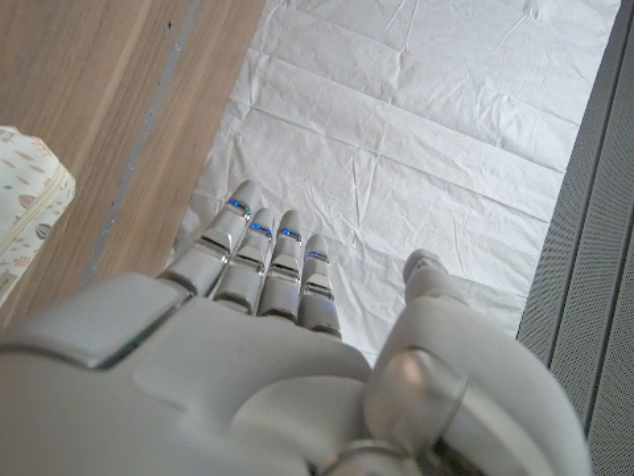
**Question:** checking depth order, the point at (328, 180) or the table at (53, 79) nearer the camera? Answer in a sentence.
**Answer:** The table at (53, 79) is nearer.

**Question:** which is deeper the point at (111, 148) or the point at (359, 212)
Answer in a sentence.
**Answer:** The point at (359, 212) lies farther out.

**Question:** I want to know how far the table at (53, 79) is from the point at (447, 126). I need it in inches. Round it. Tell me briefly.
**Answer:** Straight line: 28 in.

